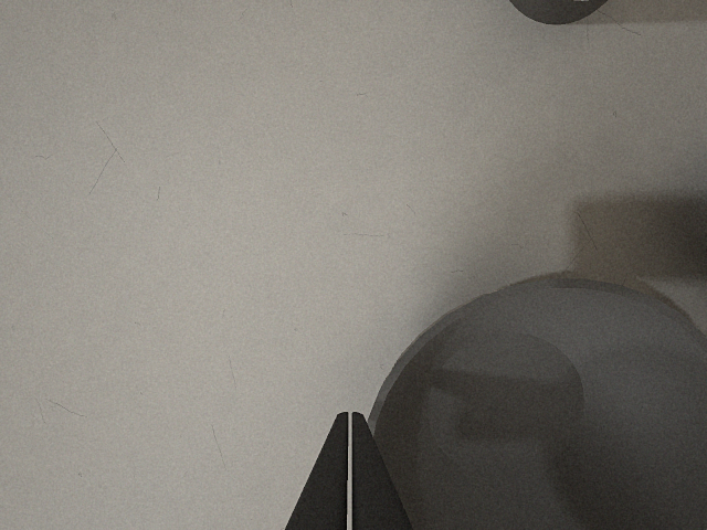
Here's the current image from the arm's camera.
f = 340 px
Prompt: Please report the distance between the lens and pixel (610, 204).
Response: 0.141 m.

Prompt: Please report the distance between the lens and the bowl at (550, 413).
Response: 0.150 m.

Prompt: Please report the distance between the lens and pixel (324, 60).
Response: 0.133 m.

Prompt: Please report the distance between the lens and pixel (499, 50).
Response: 0.133 m.

Prompt: Please report the distance between the lens and pixel (253, 157).
Response: 0.139 m.

Prompt: Please report the distance between the lens and pixel (166, 375).
Response: 0.153 m.

Prompt: Does pixel (276, 510) fall at a range of less than 0.09 m from the camera? Answer yes or no.
Response: No.

